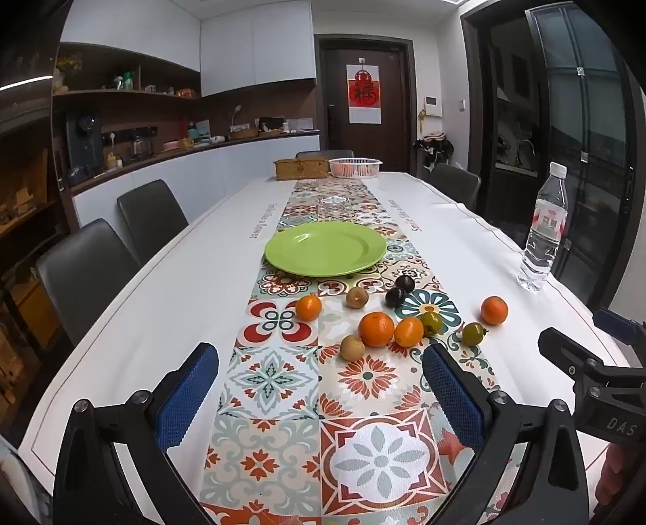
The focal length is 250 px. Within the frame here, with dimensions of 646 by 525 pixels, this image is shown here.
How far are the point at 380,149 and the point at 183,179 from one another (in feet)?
6.320

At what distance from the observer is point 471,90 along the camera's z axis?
1306 millimetres

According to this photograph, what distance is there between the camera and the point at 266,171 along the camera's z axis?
78.87 inches

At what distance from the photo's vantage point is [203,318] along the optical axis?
1.049ft

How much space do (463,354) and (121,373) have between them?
1.384 ft

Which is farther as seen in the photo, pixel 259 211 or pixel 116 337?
pixel 259 211

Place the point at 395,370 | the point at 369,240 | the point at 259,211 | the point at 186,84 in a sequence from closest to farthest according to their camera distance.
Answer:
the point at 395,370 < the point at 369,240 < the point at 259,211 < the point at 186,84

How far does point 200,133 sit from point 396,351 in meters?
2.624

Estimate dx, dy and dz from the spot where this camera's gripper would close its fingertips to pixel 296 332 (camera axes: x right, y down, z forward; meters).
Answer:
(-0.028, 0.036, 0.162)

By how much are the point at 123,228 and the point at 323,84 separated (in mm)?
2167

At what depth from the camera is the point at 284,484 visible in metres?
0.142

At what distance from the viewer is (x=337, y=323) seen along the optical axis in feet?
0.992

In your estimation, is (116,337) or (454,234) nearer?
(116,337)

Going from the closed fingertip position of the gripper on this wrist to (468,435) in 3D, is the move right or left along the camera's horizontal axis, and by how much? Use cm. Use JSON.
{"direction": "right", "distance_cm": 4.9}

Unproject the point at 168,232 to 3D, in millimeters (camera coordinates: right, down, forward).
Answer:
(-741, -205, 1037)

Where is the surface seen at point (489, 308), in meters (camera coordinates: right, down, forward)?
(0.219, 0.044, 0.266)

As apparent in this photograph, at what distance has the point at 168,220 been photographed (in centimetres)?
104.5

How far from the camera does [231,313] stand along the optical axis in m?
0.326

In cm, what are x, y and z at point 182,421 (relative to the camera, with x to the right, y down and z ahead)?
(-4.9, 5.2, 6.7)

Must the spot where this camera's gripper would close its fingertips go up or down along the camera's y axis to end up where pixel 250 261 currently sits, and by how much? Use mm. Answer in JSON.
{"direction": "up", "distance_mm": 60}

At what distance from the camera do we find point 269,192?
3.101ft

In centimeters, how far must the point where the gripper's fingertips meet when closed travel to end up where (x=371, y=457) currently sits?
12.5

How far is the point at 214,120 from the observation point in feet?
6.365

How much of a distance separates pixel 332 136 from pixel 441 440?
2610 millimetres

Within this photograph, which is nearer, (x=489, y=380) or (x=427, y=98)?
(x=489, y=380)

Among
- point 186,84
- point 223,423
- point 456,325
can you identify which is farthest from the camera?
point 186,84

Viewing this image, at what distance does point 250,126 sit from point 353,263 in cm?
223.8
